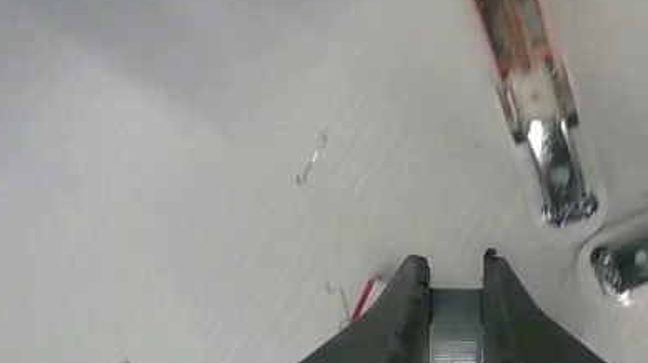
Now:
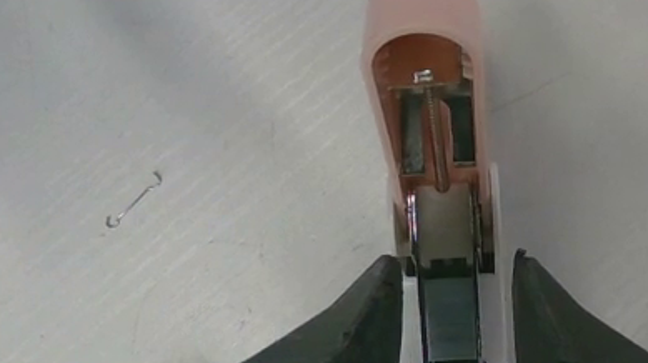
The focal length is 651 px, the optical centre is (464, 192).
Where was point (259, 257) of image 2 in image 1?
[410, 171]
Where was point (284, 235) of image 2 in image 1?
[423, 150]
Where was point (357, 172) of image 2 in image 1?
[461, 90]
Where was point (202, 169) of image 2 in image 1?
[353, 123]
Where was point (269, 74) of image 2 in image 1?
[380, 43]
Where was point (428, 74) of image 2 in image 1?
out of view
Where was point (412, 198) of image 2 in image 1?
[508, 81]
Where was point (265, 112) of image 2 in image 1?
[385, 70]
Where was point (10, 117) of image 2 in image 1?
[213, 130]
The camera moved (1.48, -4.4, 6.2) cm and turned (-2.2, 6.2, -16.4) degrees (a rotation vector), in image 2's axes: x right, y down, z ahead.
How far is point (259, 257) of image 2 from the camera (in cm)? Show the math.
In image 1: (410, 171)
Lens distortion: small
With the camera's turn undone = (410, 171) rotated by (2.2, -6.2, 16.4) degrees = (351, 121)
Shift in y = 121 − 257 = -136 px
Pixels from centre = 121 − 192 = -71 px
Depth = (focal length × move down − pixels from centre × move ahead) ÷ shift = (651 × (-4.4) − (-71) × 6.2) ÷ (-136) = (-2864.4 − (-440.2)) ÷ (-136) = -2424.2 ÷ (-136) = 17.8 cm
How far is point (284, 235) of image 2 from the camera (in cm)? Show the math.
In image 1: (423, 150)
Lens distortion: small
With the camera's turn undone = (423, 150) rotated by (2.2, -6.2, 16.4) degrees = (370, 104)
Shift in y = 104 − 235 = -131 px
Pixels from centre = 104 − 192 = -88 px
Depth = (focal length × move down − pixels from centre × move ahead) ÷ shift = (651 × (-4.4) − (-88) × 6.2) ÷ (-131) = (-2864.4 − (-545.6)) ÷ (-131) = -2318.8 ÷ (-131) = 17.7 cm
